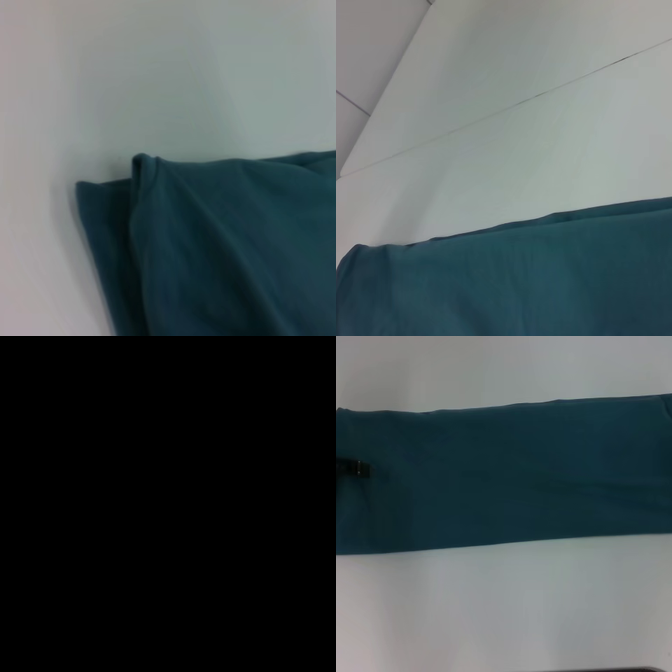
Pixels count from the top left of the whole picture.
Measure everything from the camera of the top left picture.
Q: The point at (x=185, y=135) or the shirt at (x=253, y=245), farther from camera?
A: the point at (x=185, y=135)
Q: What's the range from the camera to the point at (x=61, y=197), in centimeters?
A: I'd say 21.3 centimeters.
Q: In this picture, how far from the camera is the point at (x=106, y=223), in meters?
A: I'd say 0.212 meters.
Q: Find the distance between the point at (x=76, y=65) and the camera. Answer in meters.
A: Estimated at 0.255 meters.
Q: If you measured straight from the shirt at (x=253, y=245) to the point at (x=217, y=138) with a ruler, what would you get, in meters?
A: Around 0.080 meters.
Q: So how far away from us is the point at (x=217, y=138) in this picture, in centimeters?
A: Depth: 27.9 centimeters.
